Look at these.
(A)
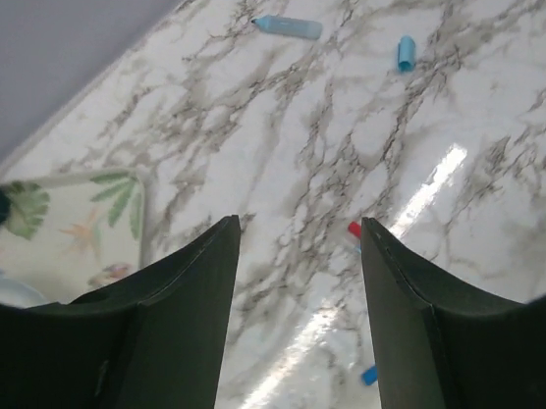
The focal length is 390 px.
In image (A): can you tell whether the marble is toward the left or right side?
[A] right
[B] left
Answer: [A] right
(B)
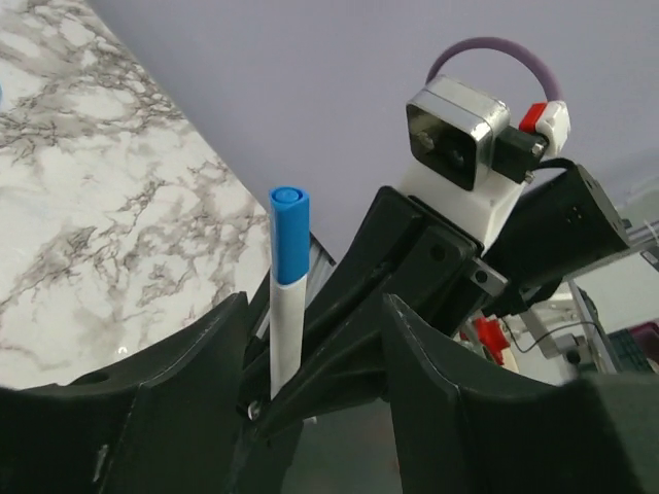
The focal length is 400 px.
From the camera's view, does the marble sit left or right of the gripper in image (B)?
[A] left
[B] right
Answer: [A] left
